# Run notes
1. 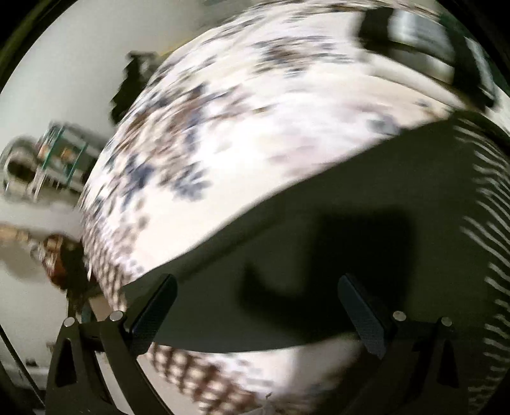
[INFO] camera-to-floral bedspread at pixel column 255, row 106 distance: 25.2 centimeters.
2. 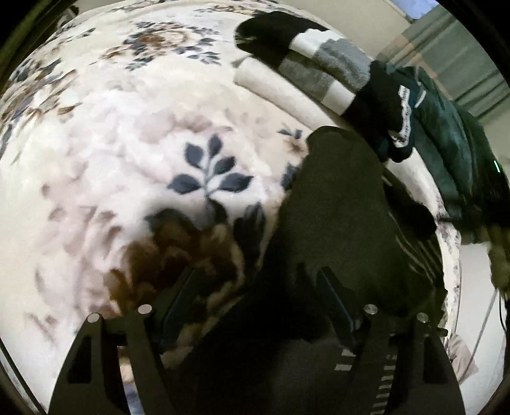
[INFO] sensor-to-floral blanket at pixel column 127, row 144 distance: 12.9 centimeters.
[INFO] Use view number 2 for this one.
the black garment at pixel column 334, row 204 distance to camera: 16.8 centimeters.
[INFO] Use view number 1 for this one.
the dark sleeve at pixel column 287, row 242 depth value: 17.6 centimeters.
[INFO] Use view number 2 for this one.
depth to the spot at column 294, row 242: 15.0 centimeters.
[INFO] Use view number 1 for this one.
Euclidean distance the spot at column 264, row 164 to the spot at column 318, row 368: 22.7 centimeters.
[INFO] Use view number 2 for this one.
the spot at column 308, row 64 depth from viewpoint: 16.7 centimeters.
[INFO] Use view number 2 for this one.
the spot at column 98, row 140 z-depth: 11.6 centimeters.
